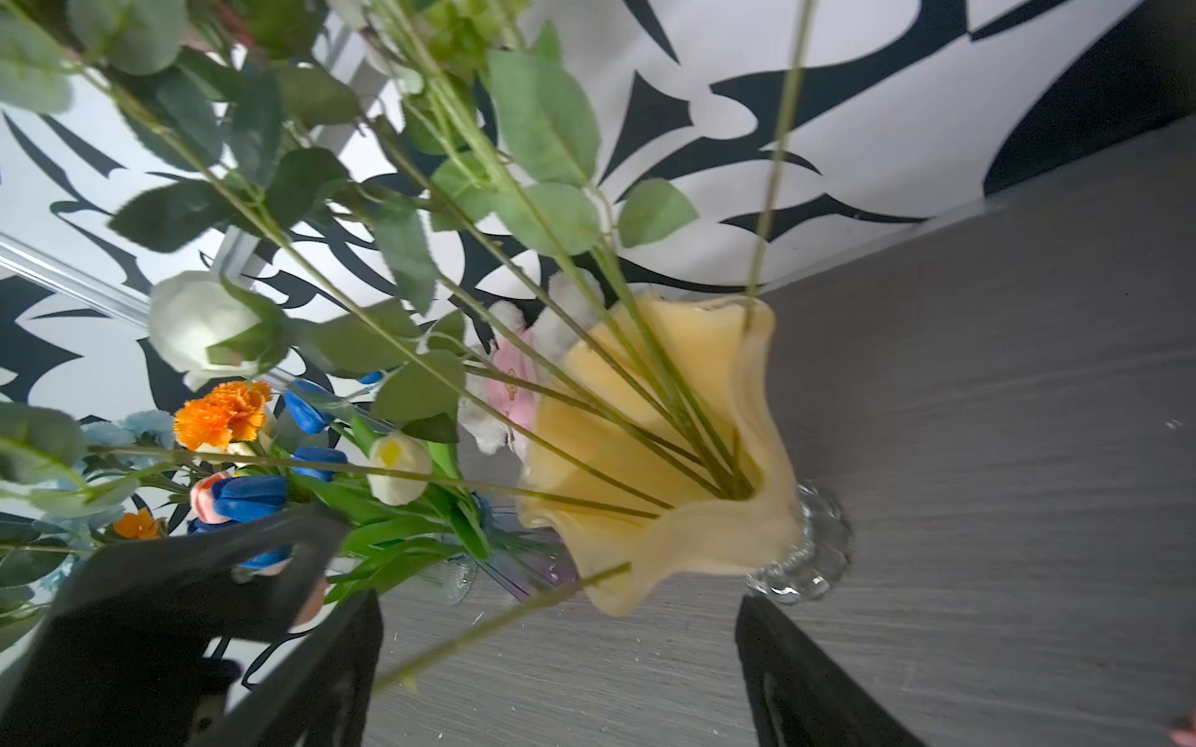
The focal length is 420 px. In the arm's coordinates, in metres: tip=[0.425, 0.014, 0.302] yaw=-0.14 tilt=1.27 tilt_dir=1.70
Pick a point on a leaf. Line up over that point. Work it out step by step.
Leaf: at (658, 208)
Where the gripper would land: (876, 712)
Gap right in the image ≈ 0.027 m, ignoring height (the point only appears left of the landing spot because of the viewpoint)
Gap up in the image ≈ 0.185 m
Image right, in the arm's axes = (cos(yaw), sin(yaw)) = (cos(-0.14), sin(-0.14)) = (0.990, -0.140)
Image up, in the arm's axes = (-sin(yaw), cos(yaw)) = (0.140, 0.990)
Move = gap right × image right + gap up × image up = 0.027 × (0.990, -0.140) + 0.185 × (0.140, 0.990) = (0.053, 0.179) m
New position = tip + move = (0.425, 0.014) + (0.053, 0.179) = (0.478, 0.193) m
Distance to move = √(0.053² + 0.179²) = 0.187 m
Lined up before moving (within 0.02 m)? 0.187 ≥ 0.02, so no
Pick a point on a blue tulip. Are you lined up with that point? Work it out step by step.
Blue tulip: at (313, 421)
Where the gripper would land: (876, 712)
Gap right in the image ≈ -0.267 m
Gap up in the image ≈ 0.165 m
Image right, in the arm's axes = (cos(yaw), sin(yaw)) = (cos(-0.14), sin(-0.14)) = (0.990, -0.140)
Image up, in the arm's axes = (-sin(yaw), cos(yaw)) = (0.140, 0.990)
Move = gap right × image right + gap up × image up = -0.267 × (0.990, -0.140) + 0.165 × (0.140, 0.990) = (-0.241, 0.201) m
New position = tip + move = (0.425, 0.014) + (-0.241, 0.201) = (0.184, 0.215) m
Distance to move = √((-0.241)² + 0.201²) = 0.314 m
Lined up (within 0.02 m)? 0.314 ≥ 0.02, so no
